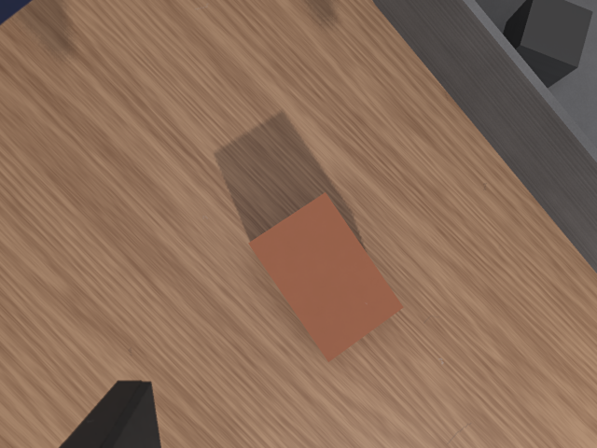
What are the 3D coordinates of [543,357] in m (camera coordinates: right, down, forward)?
(0.126, 0.068, 0.235)

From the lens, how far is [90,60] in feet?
0.790

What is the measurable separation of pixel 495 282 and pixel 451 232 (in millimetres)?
34

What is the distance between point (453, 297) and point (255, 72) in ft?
0.500

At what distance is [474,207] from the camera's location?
242 millimetres

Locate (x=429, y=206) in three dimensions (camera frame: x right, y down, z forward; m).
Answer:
(0.068, -0.009, 0.241)

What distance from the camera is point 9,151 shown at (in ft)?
0.769

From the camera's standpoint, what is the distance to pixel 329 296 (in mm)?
197

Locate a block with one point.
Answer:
(326, 276)

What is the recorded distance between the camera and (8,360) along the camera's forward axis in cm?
22.5

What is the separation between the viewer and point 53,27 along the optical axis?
9.51 inches

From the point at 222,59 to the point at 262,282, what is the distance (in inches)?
4.48

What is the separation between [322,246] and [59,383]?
13.6cm

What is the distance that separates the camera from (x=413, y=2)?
0.221 metres

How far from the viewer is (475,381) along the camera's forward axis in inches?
9.15
